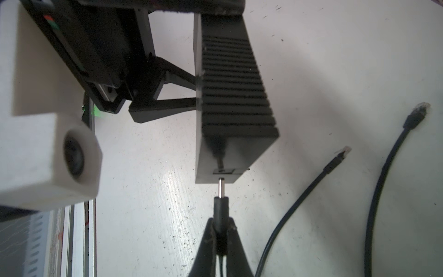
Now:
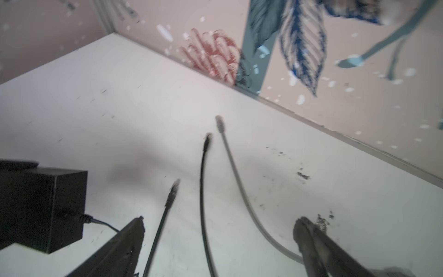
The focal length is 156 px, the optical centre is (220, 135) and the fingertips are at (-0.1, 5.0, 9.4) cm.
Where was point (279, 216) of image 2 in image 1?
out of view
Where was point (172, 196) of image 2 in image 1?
[337, 162]
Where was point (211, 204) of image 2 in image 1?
[390, 204]
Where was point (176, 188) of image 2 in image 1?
[345, 155]
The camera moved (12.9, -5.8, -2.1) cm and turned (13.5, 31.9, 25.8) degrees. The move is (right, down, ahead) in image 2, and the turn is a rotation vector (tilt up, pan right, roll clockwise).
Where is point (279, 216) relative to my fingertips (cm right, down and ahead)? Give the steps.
Same point in image 1: out of view, so can't triangulate
Depth by eye ~ 28.9 cm
Right of the camera ~ 10.9 cm
Down from the camera ~ 14.0 cm
From the fingertips = (right, down, depth) - fingertips = (10.9, 14.0, 28.9) - (-0.1, 5.0, 9.4) = (11.0, 9.0, 19.5) cm
If I closed now, would that point be between the fingertips? no
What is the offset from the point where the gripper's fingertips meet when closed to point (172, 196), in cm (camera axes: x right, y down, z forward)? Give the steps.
Same point in image 1: (337, 162)
Lens distortion: small
With the camera's turn undone = (337, 162) rotated by (-13.5, -31.9, -25.8) degrees = (245, 164)
Parallax in x = 245 - 172 = 73 px
Pixels from centre = 245 - 220 = 25 px
Depth = (focal length * move right - pixels from centre * move ahead) / parallax = (156 * 12.9 - 25 * (-2.1)) / 73 = (2012.4 - (-52.5)) / 73 = 2064.9 / 73 = 28.3 cm
Right of the camera ~ -8.8 cm
Down from the camera ~ 10.2 cm
From the fingertips = (right, down, depth) - fingertips = (-8.8, 10.2, 28.3) - (-0.1, 5.0, 9.4) = (-8.7, 5.2, 18.9) cm
If I closed now, would that point be between the fingertips? no
